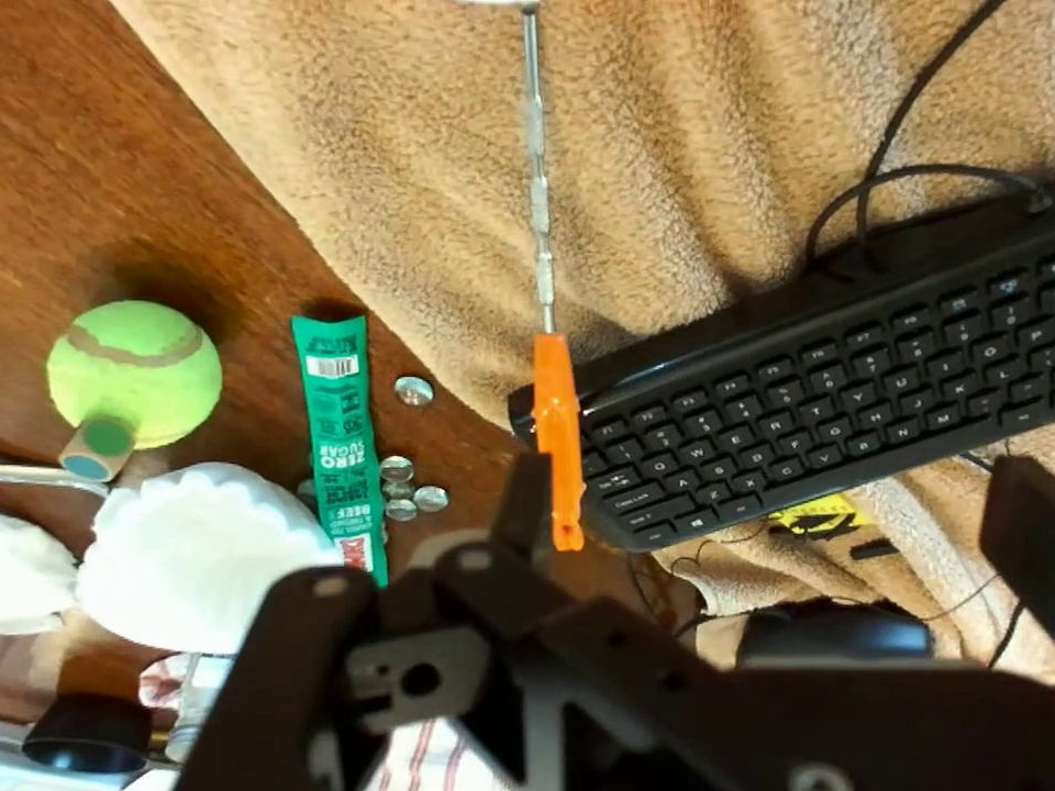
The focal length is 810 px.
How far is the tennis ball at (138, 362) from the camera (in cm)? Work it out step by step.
Real span ≈ 5.0 cm
Endpoints: (118, 419), (160, 304)
Apparent span = √((160 - 118)² + (419 - 304)²) = 122 px
Depth = focal length · real span / apparent span = 810 · 5.0 / 122 = 33.2 cm
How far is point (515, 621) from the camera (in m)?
0.100
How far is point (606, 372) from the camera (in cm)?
34.7
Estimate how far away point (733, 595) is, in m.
0.507
